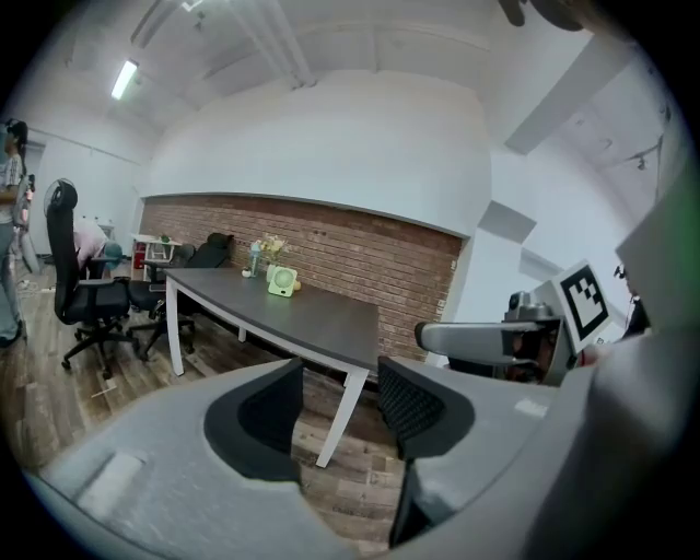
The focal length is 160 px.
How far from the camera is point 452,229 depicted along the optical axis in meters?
1.018

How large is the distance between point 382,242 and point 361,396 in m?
1.272

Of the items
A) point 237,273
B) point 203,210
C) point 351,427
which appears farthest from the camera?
point 203,210

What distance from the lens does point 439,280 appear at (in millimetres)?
1174

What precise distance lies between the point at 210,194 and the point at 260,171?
817mm

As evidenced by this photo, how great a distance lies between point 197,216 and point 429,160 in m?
2.600

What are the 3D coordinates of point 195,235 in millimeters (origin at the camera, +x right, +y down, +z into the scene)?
(-1921, -520, 1620)

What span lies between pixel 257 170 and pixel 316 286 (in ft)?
4.009

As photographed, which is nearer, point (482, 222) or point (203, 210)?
point (482, 222)

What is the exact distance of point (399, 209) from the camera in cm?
107.8

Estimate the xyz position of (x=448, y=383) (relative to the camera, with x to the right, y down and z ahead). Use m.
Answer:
(0.051, 0.053, 0.067)

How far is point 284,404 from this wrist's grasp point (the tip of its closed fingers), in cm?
5.9

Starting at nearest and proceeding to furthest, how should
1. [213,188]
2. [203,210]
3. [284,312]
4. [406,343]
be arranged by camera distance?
[284,312]
[406,343]
[213,188]
[203,210]

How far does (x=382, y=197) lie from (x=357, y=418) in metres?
1.584

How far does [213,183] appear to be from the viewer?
1.387m

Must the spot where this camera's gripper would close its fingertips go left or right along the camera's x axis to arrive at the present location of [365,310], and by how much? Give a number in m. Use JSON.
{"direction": "right", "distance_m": 0.110}

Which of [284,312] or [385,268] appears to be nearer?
[284,312]

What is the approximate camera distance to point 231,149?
133.7cm

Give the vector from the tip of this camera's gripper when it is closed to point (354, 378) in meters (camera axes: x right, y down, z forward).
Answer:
(0.017, 0.288, 0.389)

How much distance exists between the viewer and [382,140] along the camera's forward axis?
1068 mm

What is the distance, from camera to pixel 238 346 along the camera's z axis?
137.5 cm

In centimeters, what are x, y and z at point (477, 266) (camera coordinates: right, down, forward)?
(86.6, -7.0, 93.7)

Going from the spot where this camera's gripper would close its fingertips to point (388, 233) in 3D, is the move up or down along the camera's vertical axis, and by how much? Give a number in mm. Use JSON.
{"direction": "up", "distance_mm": 387}

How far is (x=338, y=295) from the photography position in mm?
1248

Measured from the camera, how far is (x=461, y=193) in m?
0.988

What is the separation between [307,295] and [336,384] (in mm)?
862

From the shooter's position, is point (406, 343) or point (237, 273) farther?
point (406, 343)
